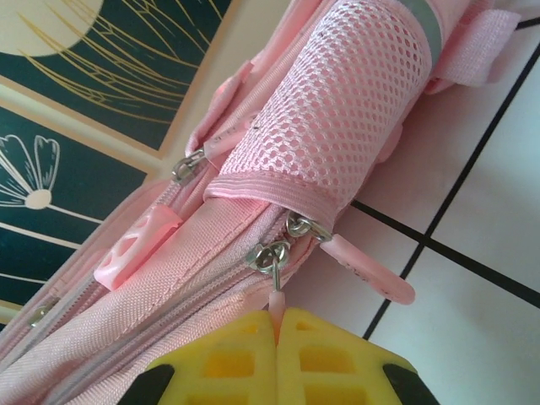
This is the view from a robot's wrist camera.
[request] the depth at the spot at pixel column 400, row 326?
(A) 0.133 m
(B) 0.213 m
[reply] (A)
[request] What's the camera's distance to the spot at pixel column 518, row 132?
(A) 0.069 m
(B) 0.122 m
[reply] (B)
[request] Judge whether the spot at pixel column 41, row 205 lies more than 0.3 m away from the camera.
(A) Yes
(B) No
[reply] (A)
